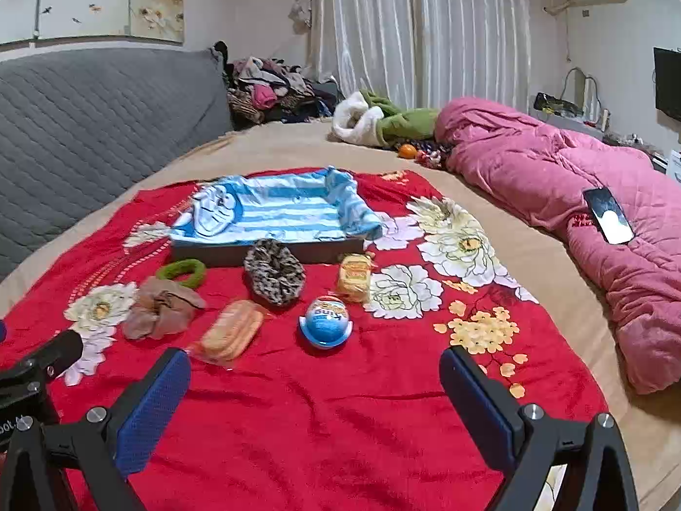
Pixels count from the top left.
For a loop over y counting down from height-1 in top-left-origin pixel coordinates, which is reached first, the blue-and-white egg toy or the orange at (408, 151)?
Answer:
the blue-and-white egg toy
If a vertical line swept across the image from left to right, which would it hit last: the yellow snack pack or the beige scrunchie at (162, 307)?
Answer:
the yellow snack pack
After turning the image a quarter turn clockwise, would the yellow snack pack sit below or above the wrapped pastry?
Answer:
below
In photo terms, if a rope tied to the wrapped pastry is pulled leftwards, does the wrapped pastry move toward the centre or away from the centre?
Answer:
away from the centre
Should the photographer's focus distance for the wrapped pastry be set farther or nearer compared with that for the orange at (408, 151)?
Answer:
nearer
